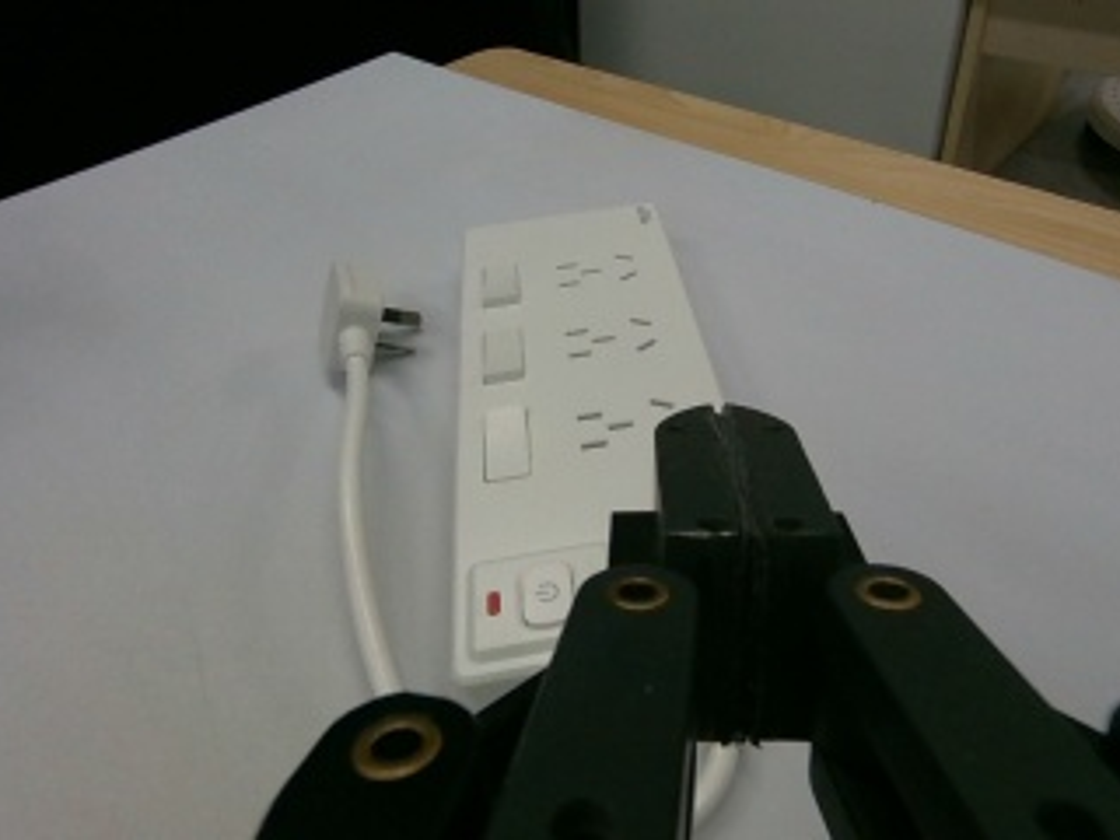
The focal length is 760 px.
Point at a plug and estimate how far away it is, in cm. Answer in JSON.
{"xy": [369, 327], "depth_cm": 28.4}
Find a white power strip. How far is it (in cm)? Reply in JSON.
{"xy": [586, 358], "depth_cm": 26.1}
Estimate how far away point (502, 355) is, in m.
0.262
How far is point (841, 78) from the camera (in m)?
1.418
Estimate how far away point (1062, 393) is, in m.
0.269
